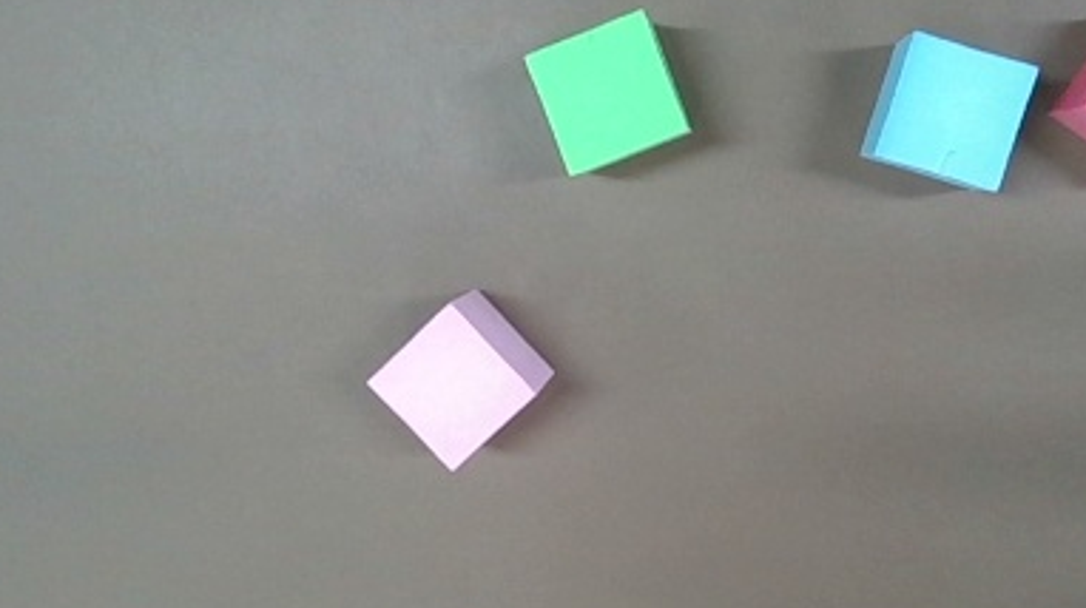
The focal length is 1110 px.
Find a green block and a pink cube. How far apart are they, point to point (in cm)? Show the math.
Green block: at (601, 80), depth ≈ 51.4 cm
Pink cube: at (464, 379), depth ≈ 54.1 cm
Difference across the image ≈ 15.6 cm
Depth difference = 54.1 - 51.4 = 2.7 cm
Distance = sqrt(difference across the image^2 + depth difference^2) = sqrt(15.6^2 + 2.7^2) = 15.8 cm
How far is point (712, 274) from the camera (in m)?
0.586
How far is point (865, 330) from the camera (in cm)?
58.6
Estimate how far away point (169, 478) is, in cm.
61.8
